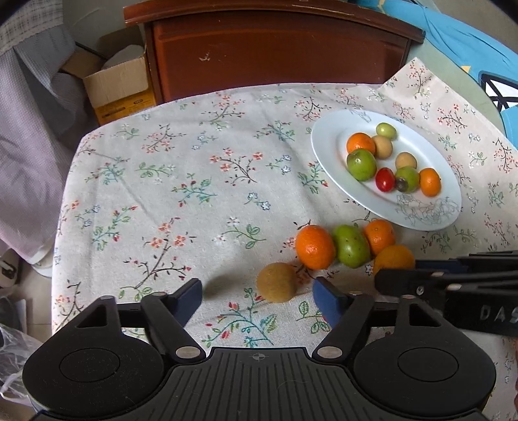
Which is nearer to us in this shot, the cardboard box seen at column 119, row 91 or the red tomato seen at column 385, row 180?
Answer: That would be the red tomato.
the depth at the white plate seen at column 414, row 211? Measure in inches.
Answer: Around 8.1 inches.
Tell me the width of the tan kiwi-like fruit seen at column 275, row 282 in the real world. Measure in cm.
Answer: 2.6 centimeters, roughly.
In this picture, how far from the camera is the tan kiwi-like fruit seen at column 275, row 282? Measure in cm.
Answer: Its depth is about 15.0 centimeters.
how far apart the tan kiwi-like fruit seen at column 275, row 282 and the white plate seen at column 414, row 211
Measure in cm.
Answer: Approximately 16.1 centimeters.
